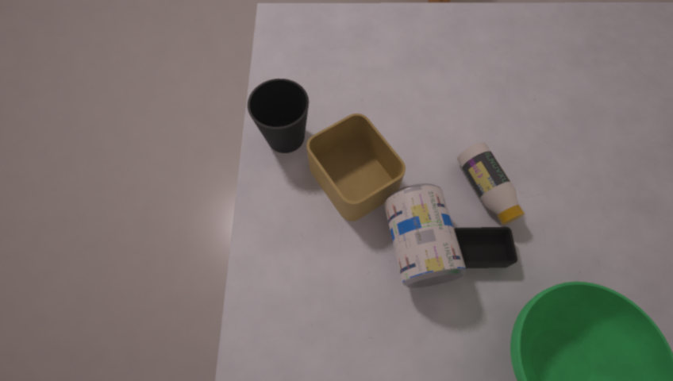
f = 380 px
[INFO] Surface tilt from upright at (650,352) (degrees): 16
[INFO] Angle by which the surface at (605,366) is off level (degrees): 39
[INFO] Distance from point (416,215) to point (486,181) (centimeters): 12.3
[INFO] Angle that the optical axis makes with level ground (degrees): 66
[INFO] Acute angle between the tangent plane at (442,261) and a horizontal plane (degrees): 5
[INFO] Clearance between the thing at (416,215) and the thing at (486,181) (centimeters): 5.5
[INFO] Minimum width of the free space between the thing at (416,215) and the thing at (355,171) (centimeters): 0.6
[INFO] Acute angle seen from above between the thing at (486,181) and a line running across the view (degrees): 68
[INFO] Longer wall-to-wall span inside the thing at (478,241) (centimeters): 6.7
